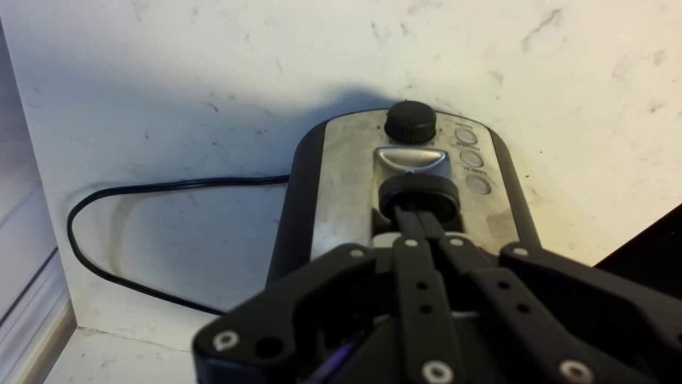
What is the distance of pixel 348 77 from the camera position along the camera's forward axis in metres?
0.248

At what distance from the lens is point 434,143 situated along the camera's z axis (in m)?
0.216

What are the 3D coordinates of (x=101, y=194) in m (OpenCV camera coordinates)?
(-0.198, 0.001, 0.320)

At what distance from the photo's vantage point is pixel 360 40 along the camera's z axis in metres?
0.232

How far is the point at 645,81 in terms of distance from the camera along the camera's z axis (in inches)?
9.30

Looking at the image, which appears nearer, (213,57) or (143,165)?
(213,57)

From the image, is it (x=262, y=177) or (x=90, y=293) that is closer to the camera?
(x=262, y=177)

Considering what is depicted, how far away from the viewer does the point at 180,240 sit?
0.376m

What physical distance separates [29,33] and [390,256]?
0.268 metres

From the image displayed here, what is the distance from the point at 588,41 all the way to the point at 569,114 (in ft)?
0.159

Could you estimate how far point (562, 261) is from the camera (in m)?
0.116

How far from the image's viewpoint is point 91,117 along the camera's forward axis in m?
0.283

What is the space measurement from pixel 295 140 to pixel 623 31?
209 millimetres

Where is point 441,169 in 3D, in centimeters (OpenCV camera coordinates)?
(5.2, -1.3, 20.8)

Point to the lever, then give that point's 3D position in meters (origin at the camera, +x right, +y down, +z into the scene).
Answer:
[418,184], at (0.035, -0.004, 0.180)

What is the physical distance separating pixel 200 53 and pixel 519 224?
21.0 centimetres

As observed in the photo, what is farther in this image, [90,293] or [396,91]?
[90,293]

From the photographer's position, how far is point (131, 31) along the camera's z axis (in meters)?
0.237
